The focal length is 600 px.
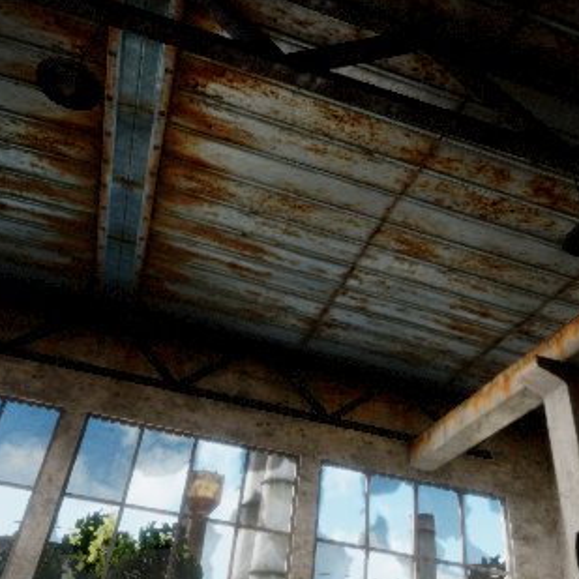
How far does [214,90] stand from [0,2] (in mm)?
2426

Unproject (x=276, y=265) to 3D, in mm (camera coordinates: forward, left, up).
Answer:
(9677, 204, 401)

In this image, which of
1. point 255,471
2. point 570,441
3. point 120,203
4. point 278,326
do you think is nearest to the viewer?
point 570,441

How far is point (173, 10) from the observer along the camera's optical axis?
6.27 m

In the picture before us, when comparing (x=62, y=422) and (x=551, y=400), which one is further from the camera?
(x=62, y=422)

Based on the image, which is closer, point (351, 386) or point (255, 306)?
point (255, 306)

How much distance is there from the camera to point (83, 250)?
9.97 m

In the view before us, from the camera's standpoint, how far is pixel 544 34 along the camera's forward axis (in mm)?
5950

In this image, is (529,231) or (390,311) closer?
(529,231)

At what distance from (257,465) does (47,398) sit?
147 ft

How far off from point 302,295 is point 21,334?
4905 mm

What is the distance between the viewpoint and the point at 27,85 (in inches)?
286

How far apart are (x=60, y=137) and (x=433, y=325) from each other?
21.9 feet

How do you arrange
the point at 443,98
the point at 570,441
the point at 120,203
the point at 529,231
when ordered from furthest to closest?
the point at 120,203
the point at 529,231
the point at 570,441
the point at 443,98

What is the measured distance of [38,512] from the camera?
30.0 ft

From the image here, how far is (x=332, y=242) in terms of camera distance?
29.7 ft

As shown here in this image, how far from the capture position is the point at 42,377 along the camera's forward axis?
10.2 metres

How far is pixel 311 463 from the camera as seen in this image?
10730 mm

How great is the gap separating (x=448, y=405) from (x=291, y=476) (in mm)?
35675

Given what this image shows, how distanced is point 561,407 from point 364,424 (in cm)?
450

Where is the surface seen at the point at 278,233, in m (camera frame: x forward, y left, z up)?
(9.02, 0.16, 0.85)

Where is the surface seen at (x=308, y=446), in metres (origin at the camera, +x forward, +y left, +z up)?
(10.88, -0.35, -2.81)

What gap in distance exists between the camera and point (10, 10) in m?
6.45
